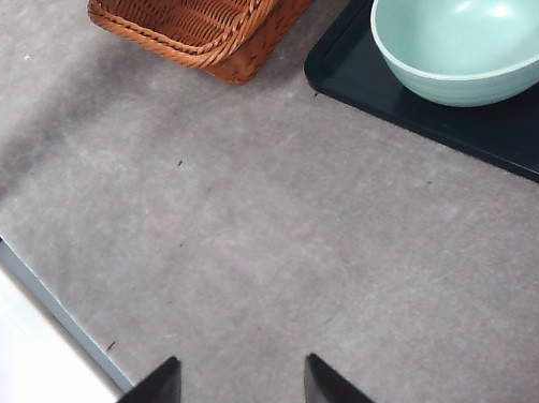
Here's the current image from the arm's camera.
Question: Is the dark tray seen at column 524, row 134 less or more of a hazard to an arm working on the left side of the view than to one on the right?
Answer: less

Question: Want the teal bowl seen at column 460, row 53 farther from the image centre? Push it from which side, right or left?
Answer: left

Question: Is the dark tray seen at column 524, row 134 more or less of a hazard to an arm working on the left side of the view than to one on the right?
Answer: less

